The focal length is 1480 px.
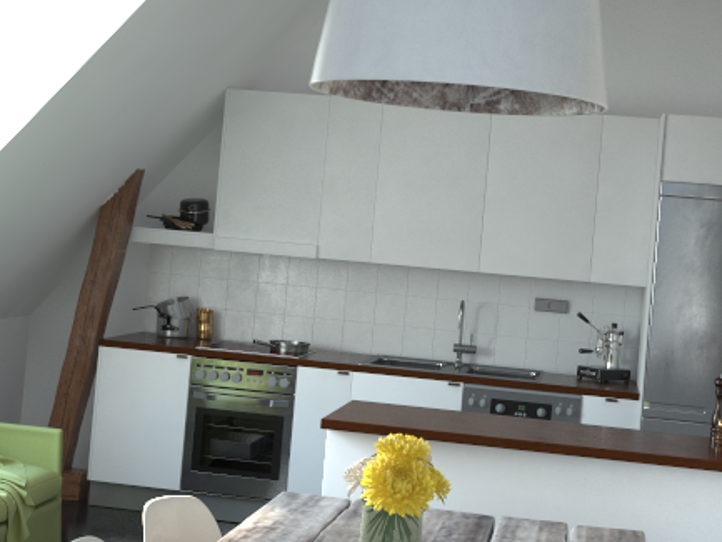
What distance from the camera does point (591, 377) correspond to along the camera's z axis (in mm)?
8149

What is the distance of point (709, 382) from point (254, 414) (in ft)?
7.84

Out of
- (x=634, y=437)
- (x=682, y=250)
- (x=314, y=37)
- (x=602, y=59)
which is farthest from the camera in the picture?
(x=314, y=37)

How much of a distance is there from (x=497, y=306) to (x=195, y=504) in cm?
431

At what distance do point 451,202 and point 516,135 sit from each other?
507mm

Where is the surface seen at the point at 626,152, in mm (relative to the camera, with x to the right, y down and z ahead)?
(1424, -637, 7934)

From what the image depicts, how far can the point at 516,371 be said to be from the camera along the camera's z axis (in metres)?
8.44

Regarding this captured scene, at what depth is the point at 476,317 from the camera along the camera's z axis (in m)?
8.53

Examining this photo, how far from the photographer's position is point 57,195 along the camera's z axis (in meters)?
7.50

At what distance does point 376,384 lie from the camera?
7872mm

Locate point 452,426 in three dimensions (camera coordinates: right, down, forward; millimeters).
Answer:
(348, 587, 5662)

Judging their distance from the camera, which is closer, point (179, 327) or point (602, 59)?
point (602, 59)

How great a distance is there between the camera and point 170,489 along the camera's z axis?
8.05 m

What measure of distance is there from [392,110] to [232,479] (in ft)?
7.16

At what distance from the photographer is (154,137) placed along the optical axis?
26.2ft

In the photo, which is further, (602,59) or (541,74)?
(602,59)

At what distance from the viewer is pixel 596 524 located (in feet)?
17.9

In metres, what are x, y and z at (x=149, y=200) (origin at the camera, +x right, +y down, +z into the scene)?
(-1.27, -0.42, 8.83)

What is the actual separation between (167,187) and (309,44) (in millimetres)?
1203

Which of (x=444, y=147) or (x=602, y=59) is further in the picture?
(x=444, y=147)

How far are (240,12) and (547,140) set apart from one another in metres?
1.82

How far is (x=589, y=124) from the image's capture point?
26.1ft

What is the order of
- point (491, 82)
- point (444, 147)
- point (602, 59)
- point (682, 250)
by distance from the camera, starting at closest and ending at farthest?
point (491, 82) < point (602, 59) < point (682, 250) < point (444, 147)
